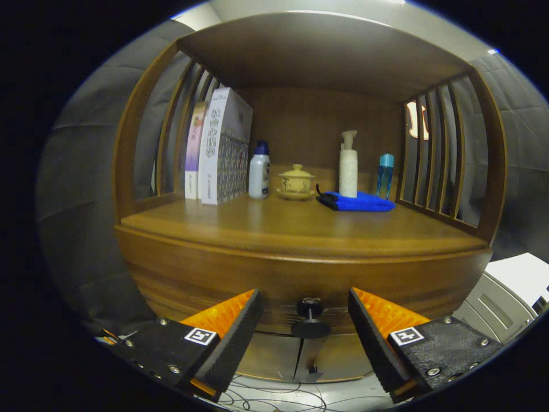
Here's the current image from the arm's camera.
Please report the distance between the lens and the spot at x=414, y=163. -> 384 mm
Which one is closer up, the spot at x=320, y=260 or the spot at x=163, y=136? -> The spot at x=320, y=260
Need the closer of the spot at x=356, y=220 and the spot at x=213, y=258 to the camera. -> The spot at x=213, y=258
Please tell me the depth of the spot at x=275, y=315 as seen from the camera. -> 170 mm
